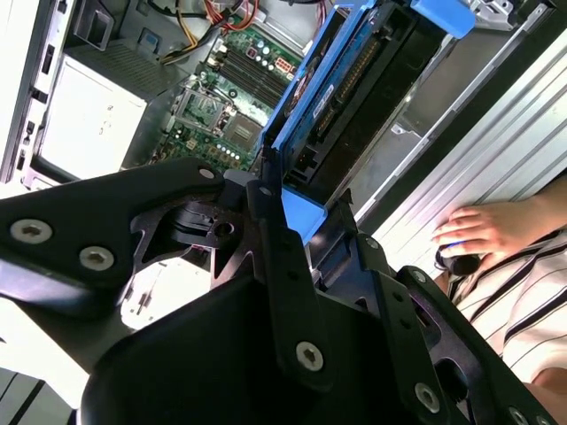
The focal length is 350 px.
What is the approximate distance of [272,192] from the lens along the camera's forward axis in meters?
0.116

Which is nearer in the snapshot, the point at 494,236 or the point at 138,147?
the point at 138,147

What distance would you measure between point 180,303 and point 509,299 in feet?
2.050

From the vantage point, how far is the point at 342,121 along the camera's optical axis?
135mm

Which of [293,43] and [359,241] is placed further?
[293,43]

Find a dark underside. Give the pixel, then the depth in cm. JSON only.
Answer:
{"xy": [372, 106], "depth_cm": 13.2}

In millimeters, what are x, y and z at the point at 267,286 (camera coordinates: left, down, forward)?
(3, 17, 77)

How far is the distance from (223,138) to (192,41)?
0.132 meters

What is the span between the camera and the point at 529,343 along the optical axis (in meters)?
0.586

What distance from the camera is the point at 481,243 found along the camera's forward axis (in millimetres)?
510

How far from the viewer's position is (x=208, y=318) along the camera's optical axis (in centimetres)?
7.0

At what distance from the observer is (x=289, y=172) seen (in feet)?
0.478

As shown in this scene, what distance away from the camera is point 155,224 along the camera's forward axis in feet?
0.303

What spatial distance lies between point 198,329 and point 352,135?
0.321ft

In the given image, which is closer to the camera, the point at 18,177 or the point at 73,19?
the point at 73,19

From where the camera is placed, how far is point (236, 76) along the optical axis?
0.442 metres

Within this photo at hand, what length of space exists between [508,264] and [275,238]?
0.739 m

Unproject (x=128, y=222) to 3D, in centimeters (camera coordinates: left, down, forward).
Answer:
(3.4, 0.3, 7.7)
